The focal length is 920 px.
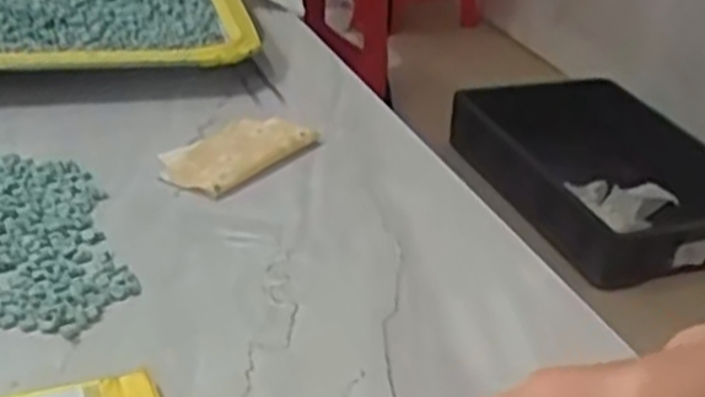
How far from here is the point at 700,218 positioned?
6.472ft

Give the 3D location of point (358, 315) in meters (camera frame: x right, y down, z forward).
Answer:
(0.002, 0.041, 0.320)

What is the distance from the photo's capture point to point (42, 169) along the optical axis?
375mm

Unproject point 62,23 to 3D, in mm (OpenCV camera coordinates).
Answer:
(-158, -95, 498)

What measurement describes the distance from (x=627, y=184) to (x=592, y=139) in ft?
0.53

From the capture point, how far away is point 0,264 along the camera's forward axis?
317mm

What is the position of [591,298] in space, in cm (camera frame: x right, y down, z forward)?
(43.5, 18.4, 171.7)

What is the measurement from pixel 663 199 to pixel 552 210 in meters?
0.27

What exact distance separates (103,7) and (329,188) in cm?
21.2

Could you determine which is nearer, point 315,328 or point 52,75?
point 315,328

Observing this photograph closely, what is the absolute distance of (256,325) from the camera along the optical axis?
30.7 cm

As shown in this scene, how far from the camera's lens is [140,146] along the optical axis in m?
0.41

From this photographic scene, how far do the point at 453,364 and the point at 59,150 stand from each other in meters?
0.20

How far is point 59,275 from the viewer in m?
0.32

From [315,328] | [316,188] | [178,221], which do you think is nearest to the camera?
[315,328]

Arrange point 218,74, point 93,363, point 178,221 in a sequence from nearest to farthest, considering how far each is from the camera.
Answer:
point 93,363, point 178,221, point 218,74

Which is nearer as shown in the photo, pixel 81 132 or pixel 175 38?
pixel 81 132

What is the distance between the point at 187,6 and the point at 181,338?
0.933 ft

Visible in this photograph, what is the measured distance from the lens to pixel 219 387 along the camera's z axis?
278mm

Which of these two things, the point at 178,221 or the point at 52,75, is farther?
the point at 52,75

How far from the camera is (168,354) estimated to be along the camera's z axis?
288 mm

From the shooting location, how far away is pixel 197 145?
410 millimetres

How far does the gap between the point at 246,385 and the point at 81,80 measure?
21.5cm
